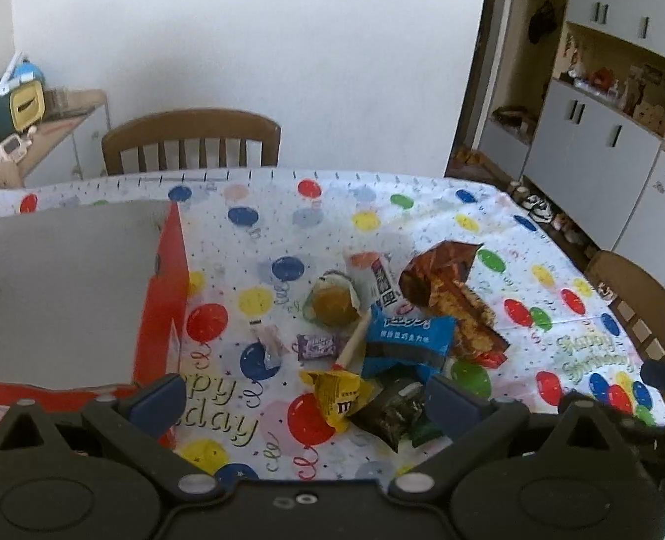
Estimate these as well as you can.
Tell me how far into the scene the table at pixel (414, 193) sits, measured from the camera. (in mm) Maybe 621 millimetres.
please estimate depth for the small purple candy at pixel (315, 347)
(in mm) About 340 millimetres.
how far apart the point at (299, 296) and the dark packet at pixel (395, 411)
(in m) The distance is about 0.175 metres.
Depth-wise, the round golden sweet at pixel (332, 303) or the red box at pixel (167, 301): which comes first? The red box.
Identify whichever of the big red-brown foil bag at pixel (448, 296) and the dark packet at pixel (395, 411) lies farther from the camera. The big red-brown foil bag lies farther out.
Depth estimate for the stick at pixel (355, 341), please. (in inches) The depth is 13.3 inches.
